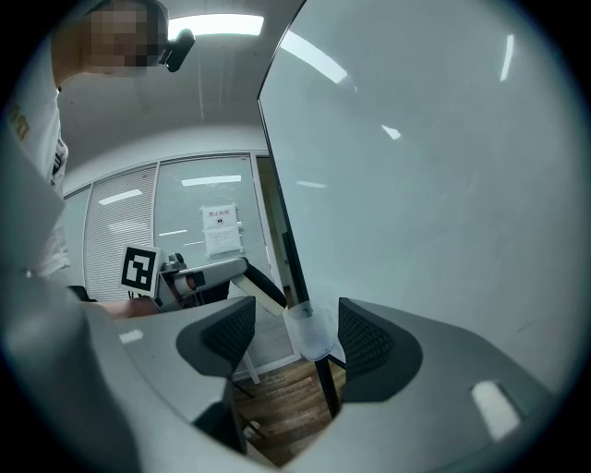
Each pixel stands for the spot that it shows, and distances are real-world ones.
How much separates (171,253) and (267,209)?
1027mm

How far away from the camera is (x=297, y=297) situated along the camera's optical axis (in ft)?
1.069

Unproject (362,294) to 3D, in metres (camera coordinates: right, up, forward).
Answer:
(0.094, -0.084, 0.176)

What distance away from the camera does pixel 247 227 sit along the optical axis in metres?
1.315

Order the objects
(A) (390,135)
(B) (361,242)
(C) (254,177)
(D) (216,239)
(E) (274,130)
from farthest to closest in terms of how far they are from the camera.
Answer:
(C) (254,177)
(D) (216,239)
(E) (274,130)
(B) (361,242)
(A) (390,135)

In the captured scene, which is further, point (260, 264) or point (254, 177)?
point (254, 177)

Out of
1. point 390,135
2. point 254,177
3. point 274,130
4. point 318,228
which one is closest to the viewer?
point 390,135

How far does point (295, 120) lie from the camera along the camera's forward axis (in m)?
0.243

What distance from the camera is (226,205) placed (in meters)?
1.274

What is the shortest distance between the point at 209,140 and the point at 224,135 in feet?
0.697

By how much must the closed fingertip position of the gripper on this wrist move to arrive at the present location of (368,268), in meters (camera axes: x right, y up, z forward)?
(0.101, 0.010, 0.057)

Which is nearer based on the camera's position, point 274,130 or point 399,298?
point 399,298

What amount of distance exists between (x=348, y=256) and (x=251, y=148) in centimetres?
181.9

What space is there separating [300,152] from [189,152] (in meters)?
1.733

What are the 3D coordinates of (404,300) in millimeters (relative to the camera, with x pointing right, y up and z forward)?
(122, -74, 123)

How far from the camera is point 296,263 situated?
324 millimetres

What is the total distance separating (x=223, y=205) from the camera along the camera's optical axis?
1260 mm

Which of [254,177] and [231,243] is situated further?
[254,177]

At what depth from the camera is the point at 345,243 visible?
193mm

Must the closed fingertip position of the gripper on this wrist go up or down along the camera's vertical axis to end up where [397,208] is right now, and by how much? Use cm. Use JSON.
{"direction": "up", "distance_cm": 8.0}

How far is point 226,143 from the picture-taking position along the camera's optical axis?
1.412 metres

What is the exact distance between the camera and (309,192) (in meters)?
0.248

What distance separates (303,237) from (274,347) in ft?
4.653

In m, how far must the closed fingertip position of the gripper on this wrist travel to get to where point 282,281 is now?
1.329

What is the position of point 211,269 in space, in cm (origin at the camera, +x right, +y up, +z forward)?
(-11.5, -4.7, 17.1)

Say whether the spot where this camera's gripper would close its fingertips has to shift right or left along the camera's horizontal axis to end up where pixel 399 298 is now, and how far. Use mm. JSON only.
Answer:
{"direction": "right", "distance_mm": 125}

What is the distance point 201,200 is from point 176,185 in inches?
13.36
